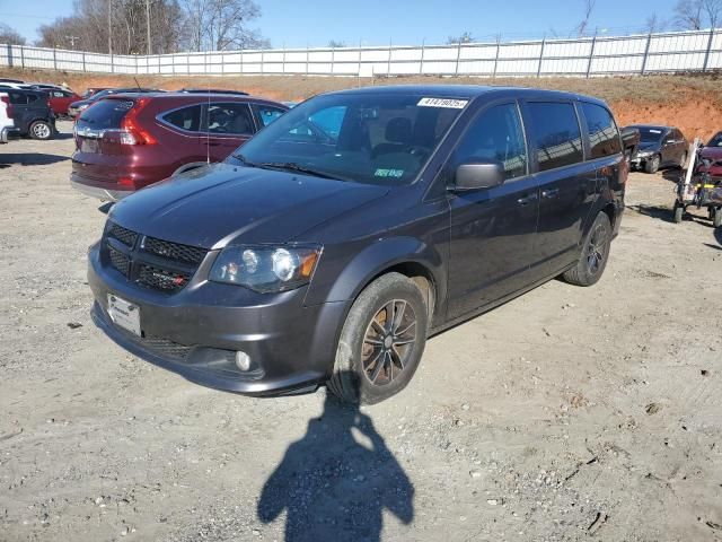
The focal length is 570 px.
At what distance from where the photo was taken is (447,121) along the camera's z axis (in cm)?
382

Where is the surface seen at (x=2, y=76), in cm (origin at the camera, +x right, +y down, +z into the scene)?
(-2920, -1587, 4628)

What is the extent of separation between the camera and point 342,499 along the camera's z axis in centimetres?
273

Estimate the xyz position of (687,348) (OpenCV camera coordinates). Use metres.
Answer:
(2.68, 0.63, 4.66)

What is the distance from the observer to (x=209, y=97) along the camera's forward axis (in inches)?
286

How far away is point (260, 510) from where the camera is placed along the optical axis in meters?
2.63

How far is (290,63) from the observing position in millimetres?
49719

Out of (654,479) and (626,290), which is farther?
(626,290)

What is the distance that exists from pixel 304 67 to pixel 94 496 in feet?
165

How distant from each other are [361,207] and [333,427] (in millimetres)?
1280

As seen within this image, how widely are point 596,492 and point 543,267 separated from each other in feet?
7.69

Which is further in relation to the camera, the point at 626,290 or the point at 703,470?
the point at 626,290

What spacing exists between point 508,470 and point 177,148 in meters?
5.91

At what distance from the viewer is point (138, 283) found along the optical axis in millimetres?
3189

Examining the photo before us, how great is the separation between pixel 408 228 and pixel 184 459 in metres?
1.78

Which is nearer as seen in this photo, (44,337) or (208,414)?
(208,414)

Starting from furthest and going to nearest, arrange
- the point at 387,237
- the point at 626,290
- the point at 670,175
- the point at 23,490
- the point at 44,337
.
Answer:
the point at 670,175 > the point at 626,290 > the point at 44,337 > the point at 387,237 > the point at 23,490

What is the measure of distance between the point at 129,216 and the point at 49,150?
16.0 meters

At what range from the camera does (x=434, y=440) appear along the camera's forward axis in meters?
3.20

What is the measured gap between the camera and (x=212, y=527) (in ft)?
8.24

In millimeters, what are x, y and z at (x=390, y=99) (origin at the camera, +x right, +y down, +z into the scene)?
(222, -1271, 4223)

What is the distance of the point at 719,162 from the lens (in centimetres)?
1121

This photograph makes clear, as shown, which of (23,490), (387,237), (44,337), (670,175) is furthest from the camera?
(670,175)
